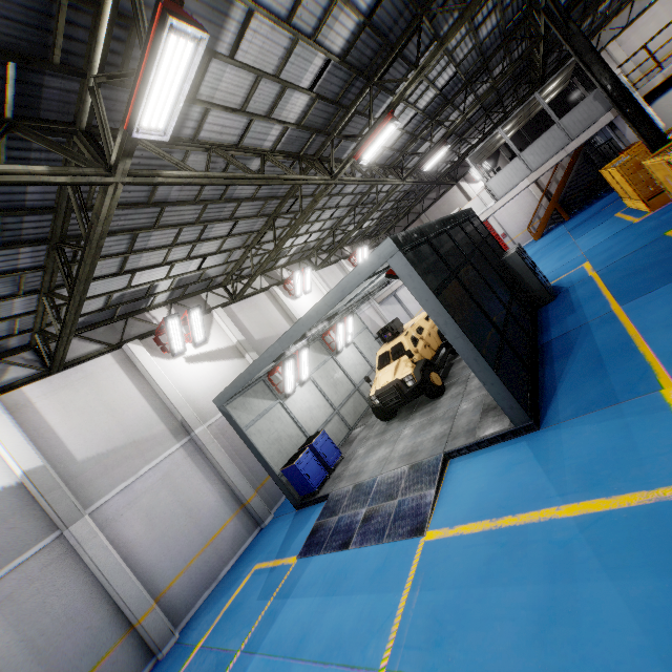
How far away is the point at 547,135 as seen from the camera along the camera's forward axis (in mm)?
17000

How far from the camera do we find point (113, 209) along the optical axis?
20.2 feet

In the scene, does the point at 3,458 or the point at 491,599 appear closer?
the point at 491,599

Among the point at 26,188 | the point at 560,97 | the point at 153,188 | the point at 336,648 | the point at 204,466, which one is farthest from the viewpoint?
the point at 560,97

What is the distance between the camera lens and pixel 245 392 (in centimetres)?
1166

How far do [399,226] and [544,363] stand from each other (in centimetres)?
2810

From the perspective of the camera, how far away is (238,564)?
33.9 feet

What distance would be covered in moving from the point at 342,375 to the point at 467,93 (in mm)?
15094

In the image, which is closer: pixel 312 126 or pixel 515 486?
pixel 515 486

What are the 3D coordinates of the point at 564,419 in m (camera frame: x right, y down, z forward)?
(4.07, 1.49, 5.99)

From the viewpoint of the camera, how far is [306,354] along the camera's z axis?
13148 mm

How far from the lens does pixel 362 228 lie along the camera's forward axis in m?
26.0

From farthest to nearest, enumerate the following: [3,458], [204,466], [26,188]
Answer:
[204,466]
[3,458]
[26,188]

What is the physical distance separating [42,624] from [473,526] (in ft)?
32.1

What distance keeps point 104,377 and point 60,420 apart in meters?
1.73

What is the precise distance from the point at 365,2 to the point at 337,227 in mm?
13177

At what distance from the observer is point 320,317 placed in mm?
7680

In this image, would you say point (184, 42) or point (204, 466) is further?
point (204, 466)

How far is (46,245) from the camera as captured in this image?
741 cm

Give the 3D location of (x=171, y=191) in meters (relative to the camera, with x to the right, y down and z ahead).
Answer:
(-4.20, -3.69, 8.59)

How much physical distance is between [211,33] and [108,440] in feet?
34.8

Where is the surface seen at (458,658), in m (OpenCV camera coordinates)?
(1.36, 3.58, 3.72)

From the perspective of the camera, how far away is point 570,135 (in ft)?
54.4
